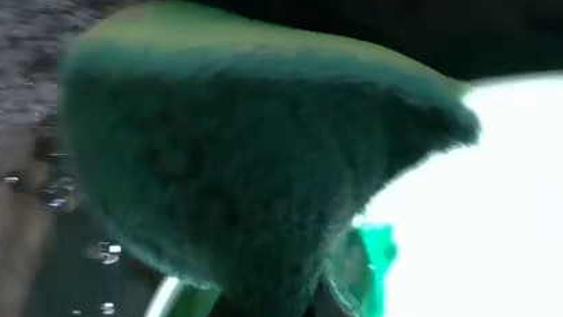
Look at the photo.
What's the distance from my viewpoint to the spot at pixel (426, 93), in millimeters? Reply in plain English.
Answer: It's roughly 90 millimeters from the lens.
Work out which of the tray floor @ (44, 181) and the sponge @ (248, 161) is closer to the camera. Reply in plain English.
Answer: It's the sponge.
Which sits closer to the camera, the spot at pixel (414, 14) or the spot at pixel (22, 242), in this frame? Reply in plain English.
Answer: The spot at pixel (414, 14), by the look of it.
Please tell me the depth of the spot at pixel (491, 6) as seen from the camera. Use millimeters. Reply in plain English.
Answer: Looks like 91 millimeters.
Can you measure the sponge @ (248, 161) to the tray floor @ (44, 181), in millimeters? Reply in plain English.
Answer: 55 millimeters
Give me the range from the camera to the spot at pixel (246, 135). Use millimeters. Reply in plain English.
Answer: Approximately 79 millimeters.
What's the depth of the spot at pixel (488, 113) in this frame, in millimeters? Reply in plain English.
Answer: Maybe 102 millimeters.
